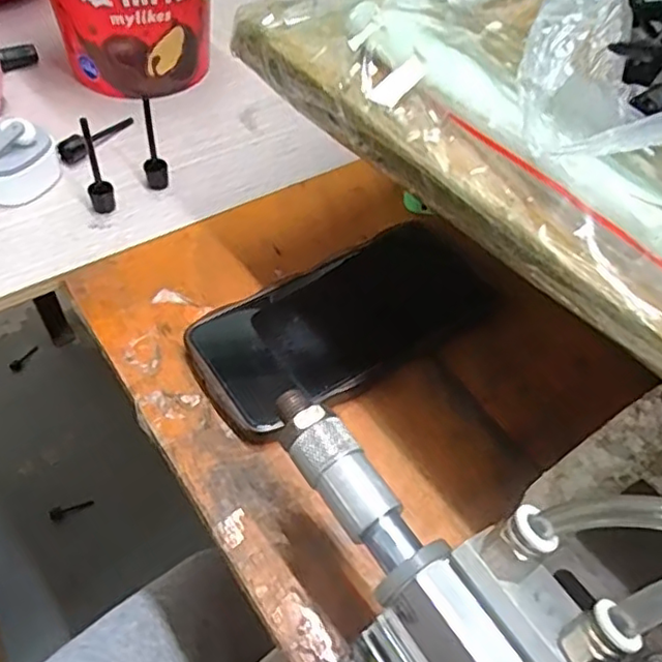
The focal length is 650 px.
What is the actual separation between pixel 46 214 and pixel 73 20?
14.5 cm

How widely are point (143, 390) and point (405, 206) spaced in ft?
0.67

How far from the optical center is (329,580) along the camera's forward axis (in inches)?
10.90

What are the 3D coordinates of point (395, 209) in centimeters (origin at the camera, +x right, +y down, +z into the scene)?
(4.2, -7.9, 42.2)

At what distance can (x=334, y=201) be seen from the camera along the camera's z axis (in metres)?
0.43

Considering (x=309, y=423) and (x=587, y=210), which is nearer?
(x=587, y=210)

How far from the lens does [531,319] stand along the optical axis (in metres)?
0.37

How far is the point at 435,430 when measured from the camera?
12.83 inches

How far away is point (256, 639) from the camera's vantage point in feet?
1.39

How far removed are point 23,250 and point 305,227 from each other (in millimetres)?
169

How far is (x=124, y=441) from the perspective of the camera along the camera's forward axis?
108.0cm

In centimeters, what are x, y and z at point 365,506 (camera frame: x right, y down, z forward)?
(1.2, 6.0, 22.3)

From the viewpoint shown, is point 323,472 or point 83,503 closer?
point 323,472

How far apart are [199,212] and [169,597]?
0.857 feet

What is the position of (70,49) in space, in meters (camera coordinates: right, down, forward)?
(-0.189, -0.205, 0.471)

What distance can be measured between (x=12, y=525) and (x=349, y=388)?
0.89m

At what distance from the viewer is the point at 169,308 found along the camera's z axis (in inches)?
14.31

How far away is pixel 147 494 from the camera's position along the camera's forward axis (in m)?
1.06

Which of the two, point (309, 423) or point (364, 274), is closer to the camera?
point (309, 423)

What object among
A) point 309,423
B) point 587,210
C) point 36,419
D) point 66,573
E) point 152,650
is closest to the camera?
point 587,210

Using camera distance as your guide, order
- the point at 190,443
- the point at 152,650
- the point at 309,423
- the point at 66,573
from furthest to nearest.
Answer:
the point at 66,573
the point at 152,650
the point at 190,443
the point at 309,423

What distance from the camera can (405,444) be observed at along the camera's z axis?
32.0 centimetres

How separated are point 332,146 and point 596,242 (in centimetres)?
29.1
